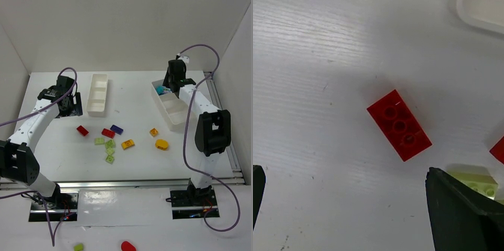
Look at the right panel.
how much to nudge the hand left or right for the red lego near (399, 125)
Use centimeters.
It's 4.9 centimeters right.
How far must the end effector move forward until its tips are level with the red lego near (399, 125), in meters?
That'd be 0.102 meters.
